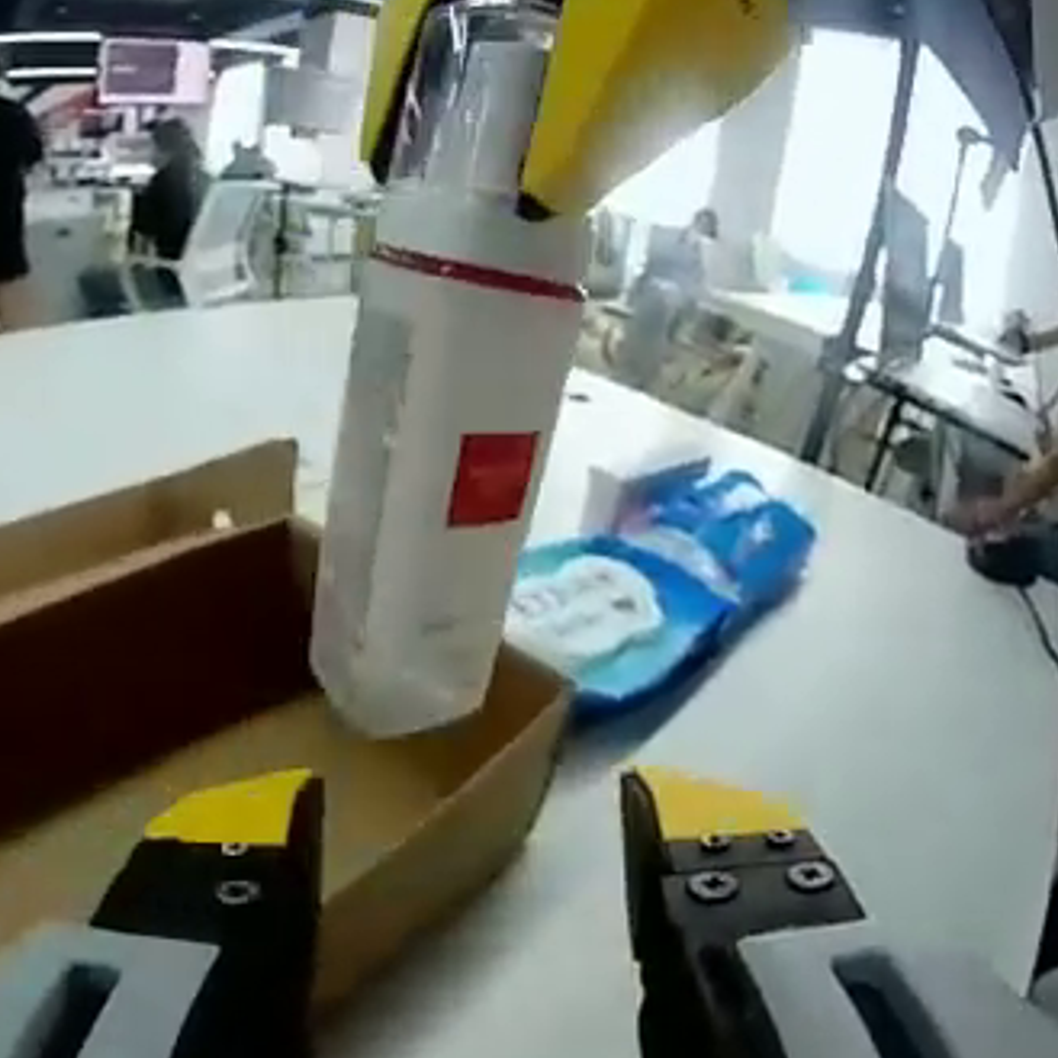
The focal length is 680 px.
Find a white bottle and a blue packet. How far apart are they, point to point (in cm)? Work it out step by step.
White bottle: pixel (471, 287), depth ≈ 8.9 cm
Blue packet: pixel (628, 609), depth ≈ 35.7 cm
Difference across the image ≈ 12.7 cm
Depth difference = 35.7 - 8.9 = 26.8 cm
Straight-line distance = √(difference across the image² + depth difference²) = √(12.7² + 26.8²) = 29.7 cm
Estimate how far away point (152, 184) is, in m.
2.371
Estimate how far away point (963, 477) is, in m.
1.674
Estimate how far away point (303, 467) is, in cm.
53.8
